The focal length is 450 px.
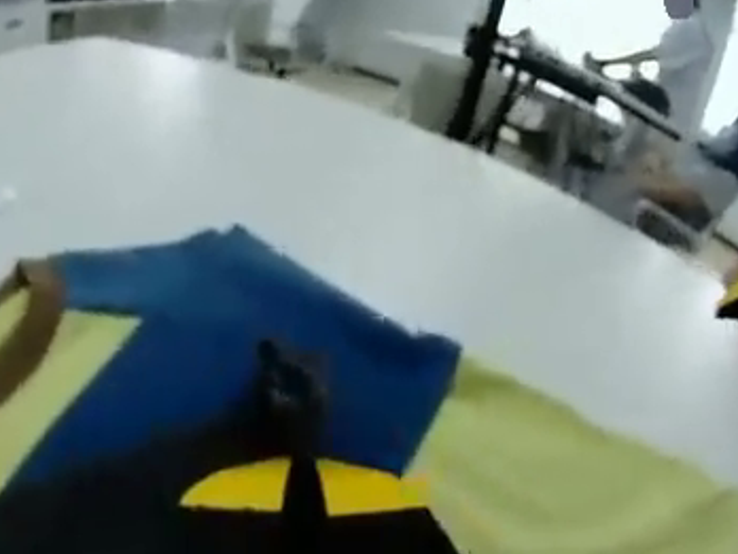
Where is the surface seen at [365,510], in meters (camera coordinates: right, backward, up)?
(0.001, -0.086, -0.049)

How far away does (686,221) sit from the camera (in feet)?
4.074

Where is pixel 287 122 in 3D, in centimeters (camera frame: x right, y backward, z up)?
(-8.2, -44.8, 16.3)

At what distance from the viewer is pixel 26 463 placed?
0.110 metres

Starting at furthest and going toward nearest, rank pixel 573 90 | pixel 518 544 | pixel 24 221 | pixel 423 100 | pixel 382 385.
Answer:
1. pixel 423 100
2. pixel 573 90
3. pixel 24 221
4. pixel 382 385
5. pixel 518 544

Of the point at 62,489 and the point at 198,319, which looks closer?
the point at 62,489

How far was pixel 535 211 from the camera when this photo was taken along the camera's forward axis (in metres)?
0.418

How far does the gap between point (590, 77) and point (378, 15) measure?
13.557 ft

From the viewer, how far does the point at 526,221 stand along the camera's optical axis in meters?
0.388

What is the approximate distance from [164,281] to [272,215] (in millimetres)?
101

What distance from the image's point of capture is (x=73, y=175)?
270 millimetres

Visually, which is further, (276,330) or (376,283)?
(376,283)

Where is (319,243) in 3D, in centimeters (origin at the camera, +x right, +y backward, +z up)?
(-3.0, -27.3, 2.1)

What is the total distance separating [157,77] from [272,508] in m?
0.594

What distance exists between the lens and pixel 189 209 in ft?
0.883

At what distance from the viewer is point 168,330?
0.590ft

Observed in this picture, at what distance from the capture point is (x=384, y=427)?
0.171m

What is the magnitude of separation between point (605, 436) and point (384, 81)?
14.917ft

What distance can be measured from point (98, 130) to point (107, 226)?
175 mm

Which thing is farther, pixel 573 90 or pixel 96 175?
pixel 573 90

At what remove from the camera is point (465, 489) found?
0.158 metres

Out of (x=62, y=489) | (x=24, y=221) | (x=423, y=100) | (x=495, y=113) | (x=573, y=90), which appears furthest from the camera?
(x=423, y=100)

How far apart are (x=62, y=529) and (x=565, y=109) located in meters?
2.133
